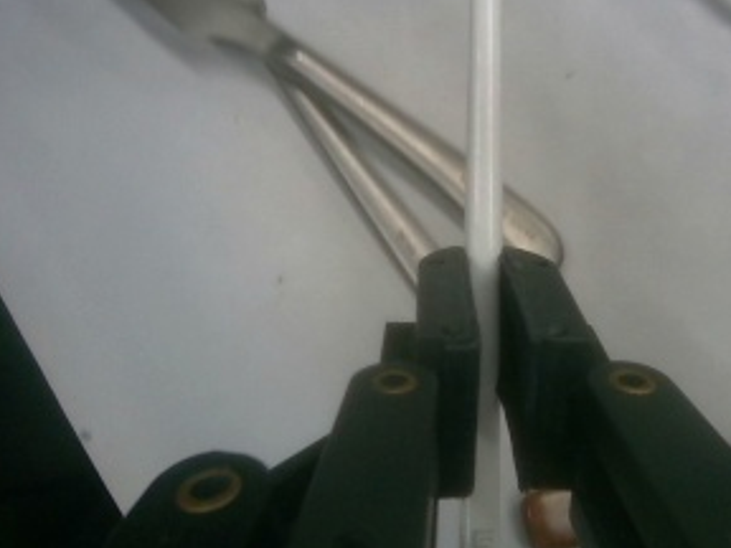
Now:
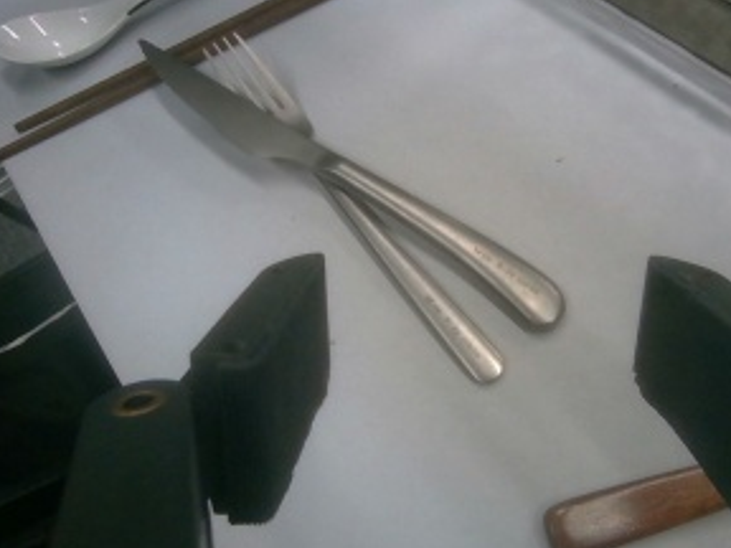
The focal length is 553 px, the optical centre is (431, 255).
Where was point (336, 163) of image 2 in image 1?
[293, 52]
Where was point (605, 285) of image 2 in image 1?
[611, 234]
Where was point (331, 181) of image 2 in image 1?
[286, 75]
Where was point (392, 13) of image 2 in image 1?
out of view
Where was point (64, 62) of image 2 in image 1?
out of view
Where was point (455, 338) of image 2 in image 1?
hidden
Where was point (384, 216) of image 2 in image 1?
[351, 127]
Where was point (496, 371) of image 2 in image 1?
hidden
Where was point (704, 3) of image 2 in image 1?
out of view
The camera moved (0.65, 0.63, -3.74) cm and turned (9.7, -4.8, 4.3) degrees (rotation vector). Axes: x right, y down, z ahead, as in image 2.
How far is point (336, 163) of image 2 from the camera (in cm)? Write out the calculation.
In image 1: (293, 52)
Lens distortion: small
Without the rotation = (293, 52) rotated by (-9.7, 4.8, -4.3) degrees = (336, 164)
Parallax in y = 164 - 163 = 1 px, too small to triangulate
Depth ≈ 22.8 cm
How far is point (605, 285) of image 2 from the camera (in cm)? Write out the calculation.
In image 1: (611, 234)
Lens distortion: small
Without the rotation = (611, 234) rotated by (-9.7, 4.8, -4.3) degrees = (667, 313)
Parallax in x = 667 - 605 = 62 px
Pixels from centre = 667 - 431 = 236 px
Depth = (focal length * move right - pixels from centre * move ahead) / parallax = (553 * 0.65 - 236 * (-3.74)) / 62 = (359.45 - (-882.64)) / 62 = 1242.09 / 62 = 20.0 cm
